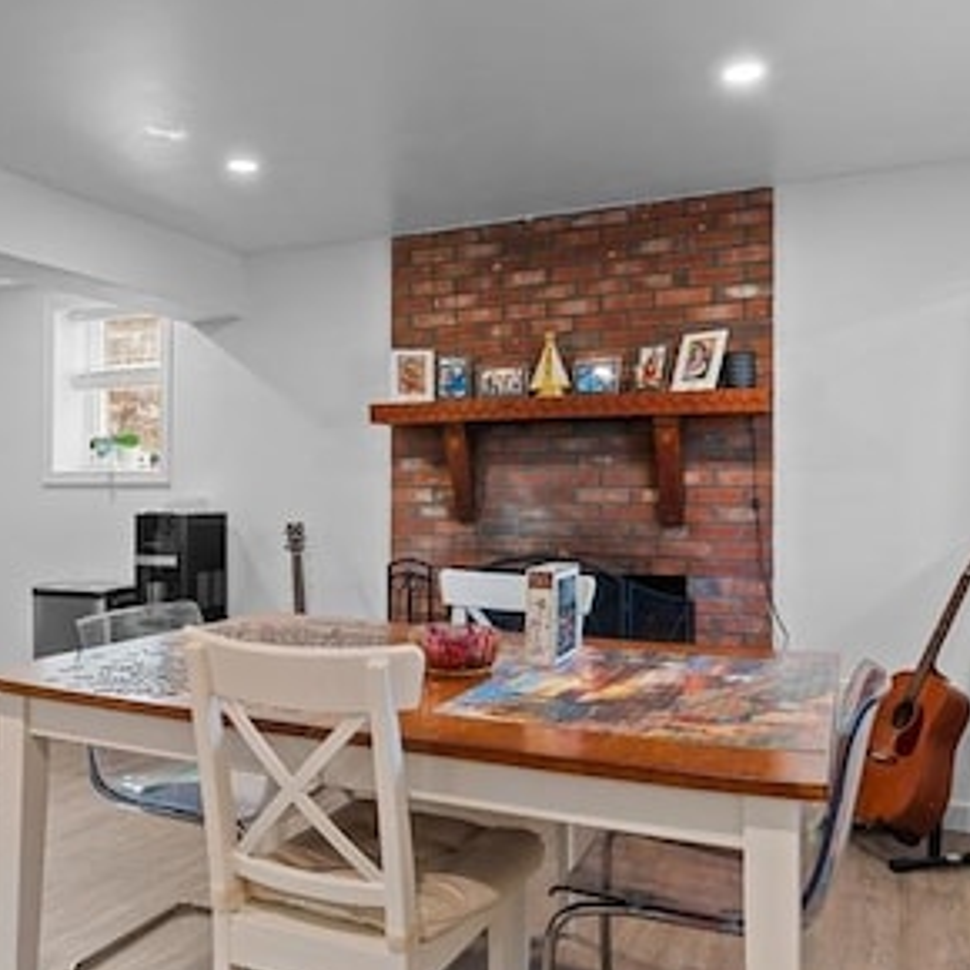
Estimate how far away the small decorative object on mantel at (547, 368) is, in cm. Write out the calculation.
Opposite edges: (555, 334), (537, 397)
Physical size ≈ 27.2 cm
Size in pixels = √((555 − 537)² + (397 − 334)²) = 66 px
Focal length ≈ 1020 px
Depth = focal length × physical size / size in pixels = 1020 × 27.2 / 66 = 420.4 cm
